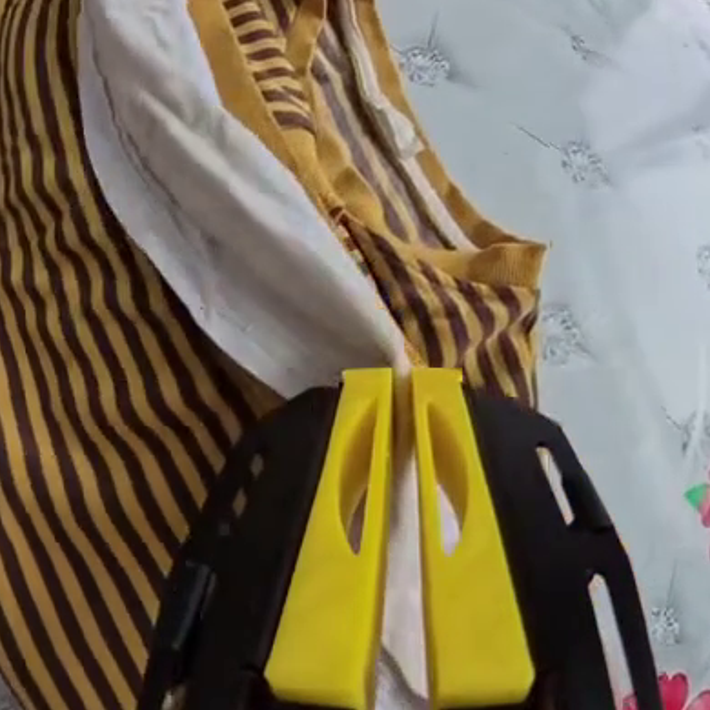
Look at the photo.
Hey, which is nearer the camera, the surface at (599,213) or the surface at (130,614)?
The surface at (130,614).
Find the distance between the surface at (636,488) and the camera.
22.6 cm.
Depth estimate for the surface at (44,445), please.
17.9 cm.
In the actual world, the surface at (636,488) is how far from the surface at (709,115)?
27.7 cm.
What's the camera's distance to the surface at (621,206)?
26.1 cm.
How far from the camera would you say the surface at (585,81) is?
28.1 cm.
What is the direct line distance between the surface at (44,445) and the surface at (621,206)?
31.1 cm.
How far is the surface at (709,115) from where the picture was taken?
29.3 cm.
